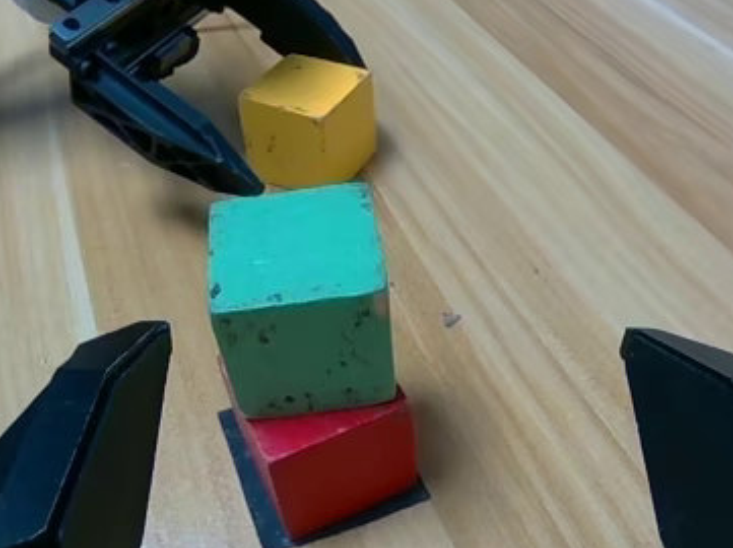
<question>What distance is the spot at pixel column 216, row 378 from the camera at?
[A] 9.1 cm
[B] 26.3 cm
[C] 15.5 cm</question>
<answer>B</answer>
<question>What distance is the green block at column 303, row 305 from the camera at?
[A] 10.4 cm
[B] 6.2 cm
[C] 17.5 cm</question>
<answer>C</answer>
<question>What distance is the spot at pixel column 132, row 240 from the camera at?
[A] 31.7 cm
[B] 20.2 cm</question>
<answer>A</answer>
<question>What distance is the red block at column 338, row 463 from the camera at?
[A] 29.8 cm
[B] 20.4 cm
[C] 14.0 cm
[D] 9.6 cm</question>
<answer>B</answer>
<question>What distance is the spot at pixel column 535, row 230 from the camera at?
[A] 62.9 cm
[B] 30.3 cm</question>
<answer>B</answer>
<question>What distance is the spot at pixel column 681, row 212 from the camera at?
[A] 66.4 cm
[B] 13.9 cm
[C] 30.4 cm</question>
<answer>C</answer>
